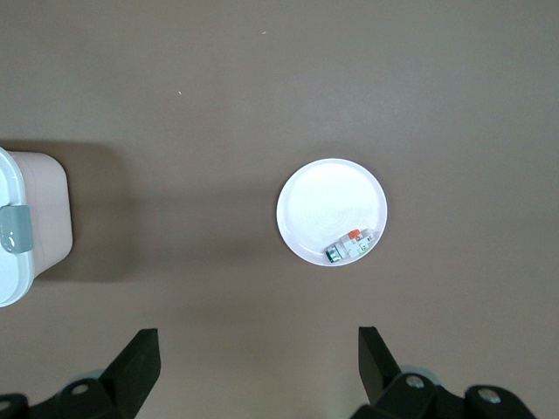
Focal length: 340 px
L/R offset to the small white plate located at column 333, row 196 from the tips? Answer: It's 4.0in to the right.
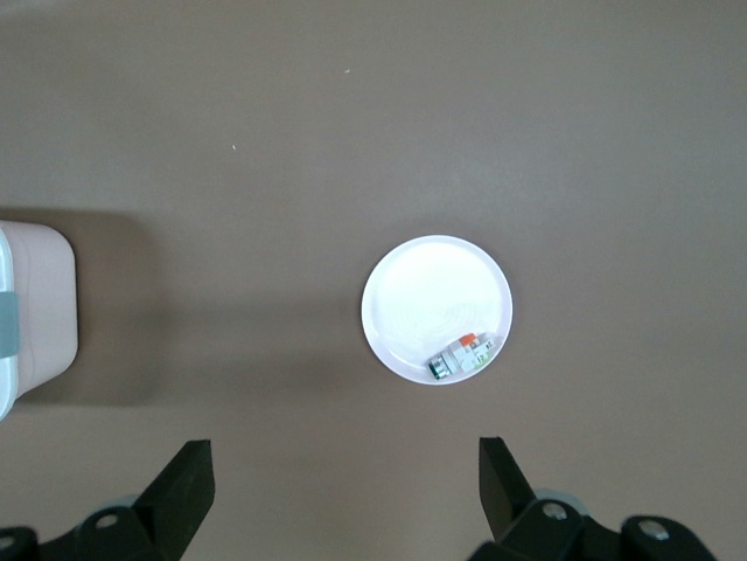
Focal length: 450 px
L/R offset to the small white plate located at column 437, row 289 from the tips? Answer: It's 3.6in to the right.
